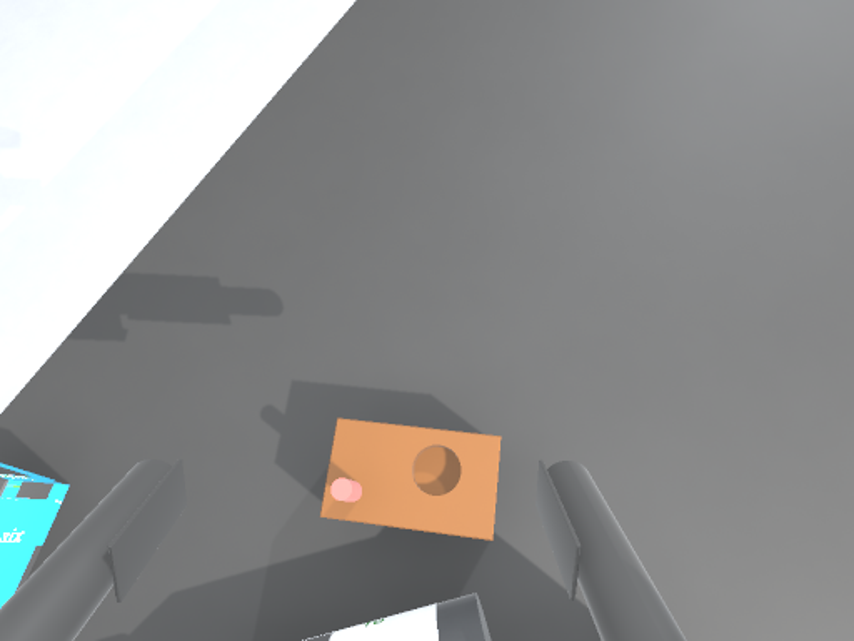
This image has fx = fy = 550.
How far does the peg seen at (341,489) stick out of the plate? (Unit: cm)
1.7
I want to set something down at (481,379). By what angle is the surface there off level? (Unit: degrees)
0
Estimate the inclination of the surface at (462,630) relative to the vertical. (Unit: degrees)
49
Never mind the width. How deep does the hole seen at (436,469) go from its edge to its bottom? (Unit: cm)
0.7
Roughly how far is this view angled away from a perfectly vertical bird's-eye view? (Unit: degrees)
21
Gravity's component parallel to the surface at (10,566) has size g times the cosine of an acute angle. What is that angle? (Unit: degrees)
0
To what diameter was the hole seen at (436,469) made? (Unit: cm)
1.9
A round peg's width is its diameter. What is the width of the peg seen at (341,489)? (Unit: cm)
0.8
